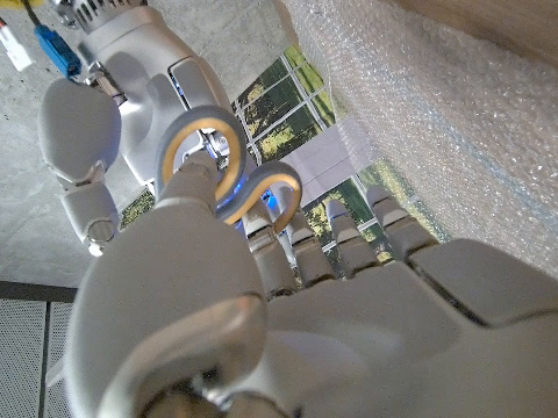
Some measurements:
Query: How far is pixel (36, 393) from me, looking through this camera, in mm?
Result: 1025 mm
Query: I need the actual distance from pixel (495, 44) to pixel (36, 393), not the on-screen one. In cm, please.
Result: 163.0 cm
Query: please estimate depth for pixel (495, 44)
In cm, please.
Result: 18.2 cm
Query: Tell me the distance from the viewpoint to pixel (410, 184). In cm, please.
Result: 52.1 cm
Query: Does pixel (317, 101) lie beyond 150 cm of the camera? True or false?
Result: False
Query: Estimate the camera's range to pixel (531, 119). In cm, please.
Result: 18.7 cm
